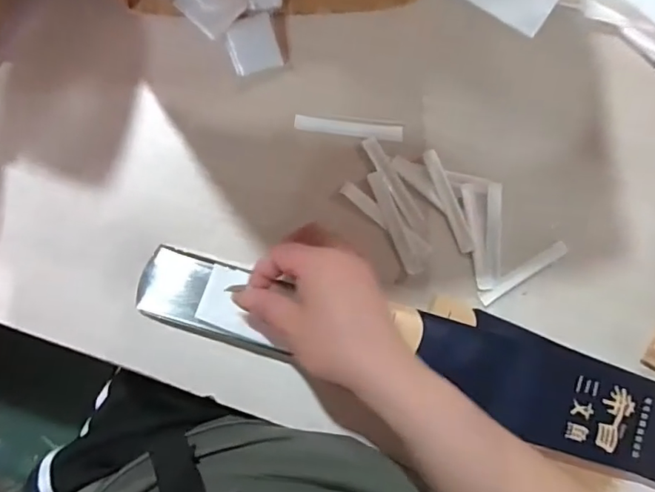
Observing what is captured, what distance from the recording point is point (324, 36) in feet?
1.494

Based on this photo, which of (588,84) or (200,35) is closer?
(200,35)

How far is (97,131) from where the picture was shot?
1.394 ft

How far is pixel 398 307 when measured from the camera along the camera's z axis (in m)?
0.420

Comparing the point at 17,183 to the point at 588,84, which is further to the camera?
the point at 588,84

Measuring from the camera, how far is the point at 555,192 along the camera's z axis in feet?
1.570

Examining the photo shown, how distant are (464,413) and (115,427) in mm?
275

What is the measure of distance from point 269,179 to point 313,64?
0.107 metres

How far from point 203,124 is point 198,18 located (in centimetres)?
8.2

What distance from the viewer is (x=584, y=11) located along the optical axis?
0.474 metres

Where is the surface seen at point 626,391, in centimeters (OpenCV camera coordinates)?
(23.8, 11.6, 42.4)

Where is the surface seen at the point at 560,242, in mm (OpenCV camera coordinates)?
(206, -3, 471)

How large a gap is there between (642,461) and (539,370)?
0.352 ft

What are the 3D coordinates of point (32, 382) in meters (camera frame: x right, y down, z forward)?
(-0.560, 0.260, 1.014)

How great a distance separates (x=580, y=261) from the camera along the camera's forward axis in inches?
18.49

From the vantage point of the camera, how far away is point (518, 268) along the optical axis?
455 millimetres

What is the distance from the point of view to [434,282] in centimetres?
43.8

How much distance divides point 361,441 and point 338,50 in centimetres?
32.0

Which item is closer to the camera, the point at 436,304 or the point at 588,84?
the point at 436,304

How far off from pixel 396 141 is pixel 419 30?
0.328ft

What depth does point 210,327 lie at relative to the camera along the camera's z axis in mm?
410
